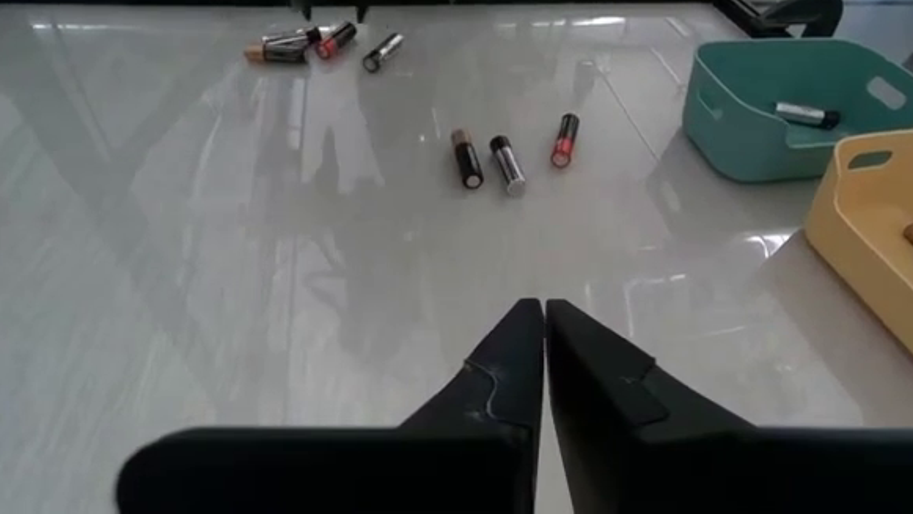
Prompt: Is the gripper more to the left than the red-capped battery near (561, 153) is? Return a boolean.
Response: True

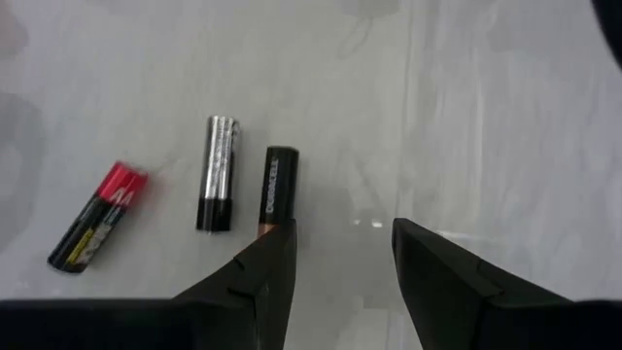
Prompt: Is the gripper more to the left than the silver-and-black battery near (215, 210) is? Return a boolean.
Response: False

